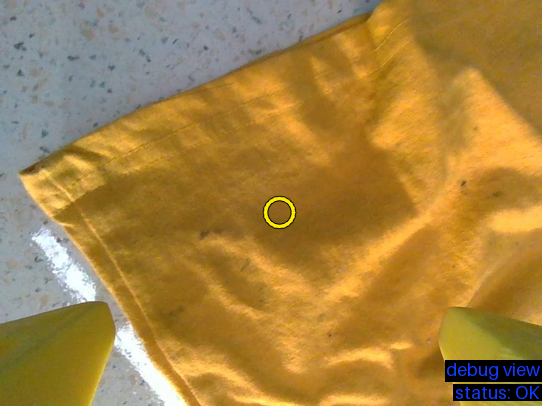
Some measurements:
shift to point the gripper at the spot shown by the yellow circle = 0.0 in right, 0.2 in up
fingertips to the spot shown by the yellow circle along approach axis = 2.2 in
